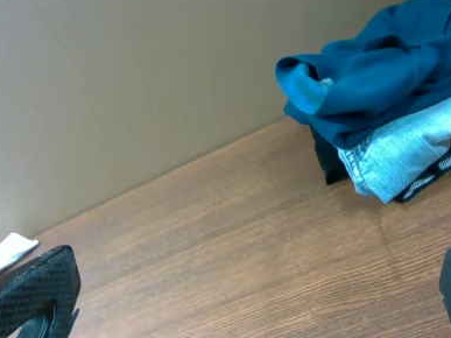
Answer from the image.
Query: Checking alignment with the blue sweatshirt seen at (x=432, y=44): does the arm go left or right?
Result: Right, that's it.
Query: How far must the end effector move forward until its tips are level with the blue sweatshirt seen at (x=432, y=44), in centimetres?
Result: 29.9 cm from the fingertips.
